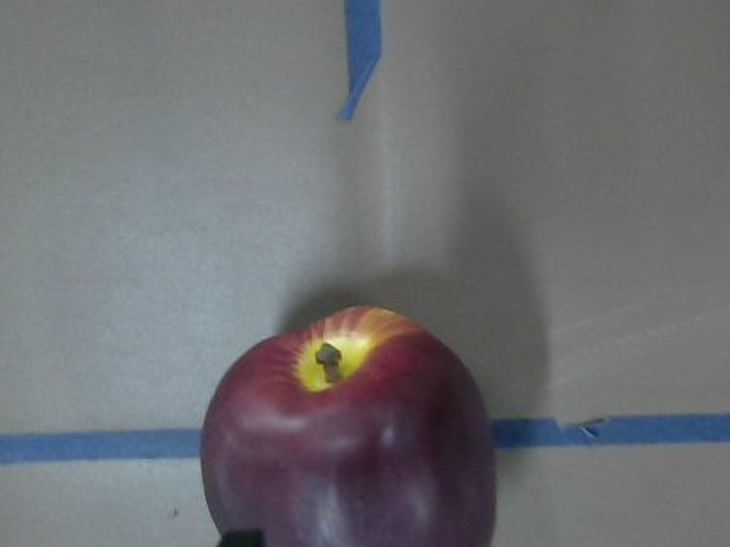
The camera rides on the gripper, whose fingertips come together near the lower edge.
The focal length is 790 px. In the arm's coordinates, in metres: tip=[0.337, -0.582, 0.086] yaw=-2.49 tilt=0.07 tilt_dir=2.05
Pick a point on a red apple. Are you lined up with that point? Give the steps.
Red apple: at (346, 434)
Where the gripper would land: (491, 463)
Offset right in the image ≈ -0.034 m
Offset up in the image ≈ 0.015 m
Image right, in the arm's axes = (cos(yaw), sin(yaw)) = (cos(-2.49), sin(-2.49)) = (-0.795, -0.606)
Image up, in the arm's axes = (-sin(yaw), cos(yaw)) = (0.606, -0.795)
Move = offset right · image right + offset up · image up = -0.034 · (-0.795, -0.606) + 0.015 · (0.606, -0.795) = (0.036, 0.009) m
Target = tip + move = (0.337, -0.582) + (0.036, 0.009) = (0.373, -0.573) m
Length of the move = √(0.036² + 0.009²) = 0.037 m
Lined up (within 0.02 m)? 0.037 ≥ 0.02, so no
